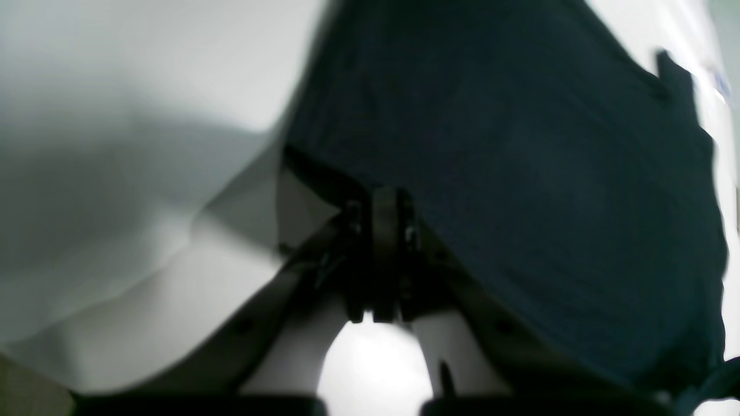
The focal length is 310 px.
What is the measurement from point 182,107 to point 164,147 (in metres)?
0.021

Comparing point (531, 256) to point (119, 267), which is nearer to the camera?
point (119, 267)

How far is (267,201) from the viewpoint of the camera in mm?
167

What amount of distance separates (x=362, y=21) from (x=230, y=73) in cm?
10.3

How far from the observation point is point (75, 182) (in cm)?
12.9

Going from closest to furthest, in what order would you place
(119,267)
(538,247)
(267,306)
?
(267,306) < (119,267) < (538,247)

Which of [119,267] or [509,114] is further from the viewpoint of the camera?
[509,114]

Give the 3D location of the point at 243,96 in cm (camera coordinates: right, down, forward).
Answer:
(-7.0, -6.0, 16.4)

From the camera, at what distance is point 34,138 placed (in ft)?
0.402

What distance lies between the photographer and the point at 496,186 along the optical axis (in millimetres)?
256

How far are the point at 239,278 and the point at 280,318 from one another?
10.8 cm

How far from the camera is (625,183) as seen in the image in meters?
0.343

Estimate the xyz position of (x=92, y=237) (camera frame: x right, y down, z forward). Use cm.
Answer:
(-12.0, 1.1, 13.1)

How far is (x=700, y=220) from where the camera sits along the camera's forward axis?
1.355 ft

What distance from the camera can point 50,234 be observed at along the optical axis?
125 millimetres

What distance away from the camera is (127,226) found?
0.137 m

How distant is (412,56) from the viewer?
23.2cm

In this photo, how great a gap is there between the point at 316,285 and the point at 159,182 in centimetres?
11.4

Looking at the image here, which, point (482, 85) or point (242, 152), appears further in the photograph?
point (482, 85)

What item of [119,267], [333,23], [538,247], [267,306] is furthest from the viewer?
[538,247]

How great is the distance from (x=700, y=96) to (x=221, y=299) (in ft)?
2.399

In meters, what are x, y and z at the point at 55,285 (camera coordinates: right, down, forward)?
(-0.130, 0.030, 0.125)

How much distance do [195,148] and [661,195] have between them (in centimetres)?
48.5
